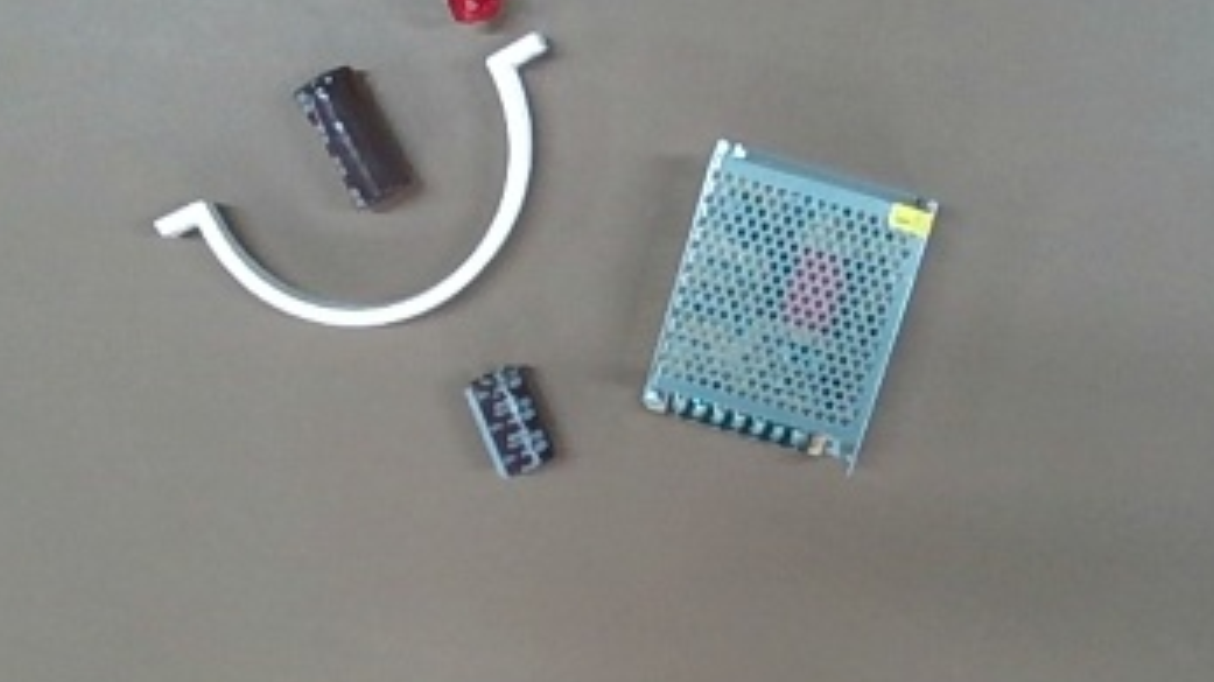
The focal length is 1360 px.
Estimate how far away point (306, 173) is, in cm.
64.4
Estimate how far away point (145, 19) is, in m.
0.635
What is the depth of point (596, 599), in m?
0.670
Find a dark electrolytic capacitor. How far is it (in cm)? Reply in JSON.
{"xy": [337, 99], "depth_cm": 61.4}
